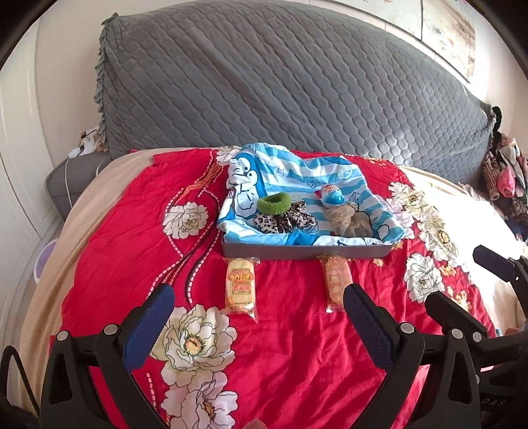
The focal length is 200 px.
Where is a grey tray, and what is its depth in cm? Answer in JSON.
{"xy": [304, 252], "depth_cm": 31.9}
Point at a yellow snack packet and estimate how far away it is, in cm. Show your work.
Location: (240, 287)
Edges: (225, 289), (255, 289)
Span in the image = 255 - 225 = 30 px
True span ≈ 4.1 cm
Distance = focal length × true span / span in the image = 200 × 4.1 / 30 = 27.3 cm
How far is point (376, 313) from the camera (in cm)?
7.7
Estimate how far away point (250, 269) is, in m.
0.289
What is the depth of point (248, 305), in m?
0.252
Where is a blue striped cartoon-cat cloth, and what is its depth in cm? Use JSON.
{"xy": [297, 178], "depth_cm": 45.5}
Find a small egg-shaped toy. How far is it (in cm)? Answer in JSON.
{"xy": [333, 195], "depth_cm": 38.1}
